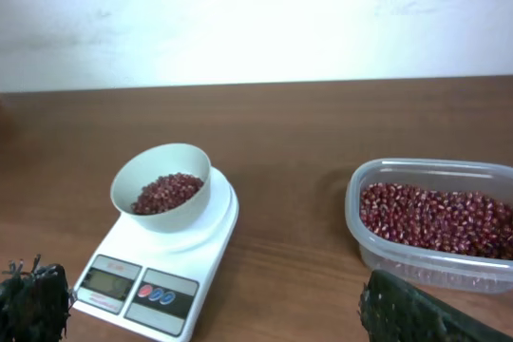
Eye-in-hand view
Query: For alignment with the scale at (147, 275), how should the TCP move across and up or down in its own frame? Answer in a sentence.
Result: Move 8.1 centimeters to the left and 17.7 centimeters down.
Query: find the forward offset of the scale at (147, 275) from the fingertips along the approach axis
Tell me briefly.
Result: Roughly 19.0 centimeters.
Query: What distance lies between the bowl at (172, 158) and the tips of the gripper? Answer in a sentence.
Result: I'd put it at 32.2 centimeters.
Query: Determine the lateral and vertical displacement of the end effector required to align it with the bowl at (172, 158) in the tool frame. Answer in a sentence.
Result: The sideways and vertical offset from the gripper's axis to the bowl at (172, 158) is 6.4 centimeters to the left and 8.3 centimeters down.
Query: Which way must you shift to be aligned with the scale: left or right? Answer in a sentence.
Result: The answer is left.
